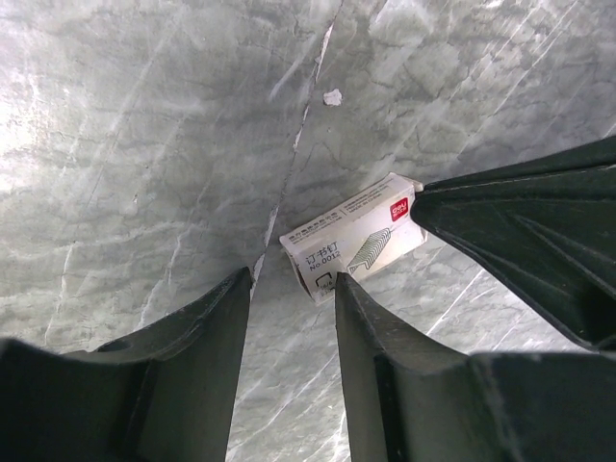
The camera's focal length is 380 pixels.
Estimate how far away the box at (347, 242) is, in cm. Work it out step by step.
Actual size: about 5.2 cm
Edges: (295, 273), (410, 206)
Apparent size = sqrt((410 - 295)^2 + (273 - 206)^2) = 133 px
Depth = focal length * actual size / apparent size = 380 * 5.2 / 133 = 14.9 cm
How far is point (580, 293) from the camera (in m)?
0.129
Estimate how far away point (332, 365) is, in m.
0.203
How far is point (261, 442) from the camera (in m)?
0.214
